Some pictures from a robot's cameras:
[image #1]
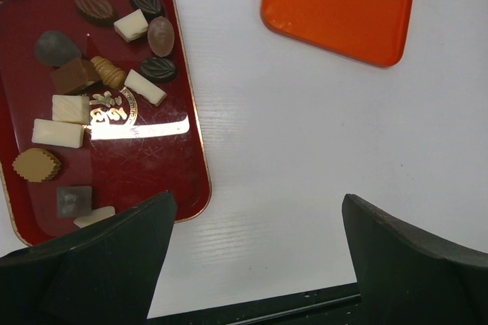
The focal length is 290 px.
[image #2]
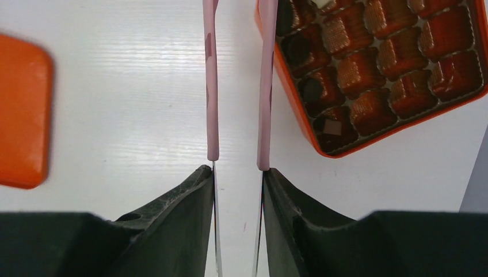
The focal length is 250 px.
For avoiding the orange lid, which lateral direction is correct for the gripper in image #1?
Left.

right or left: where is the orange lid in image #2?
Left.

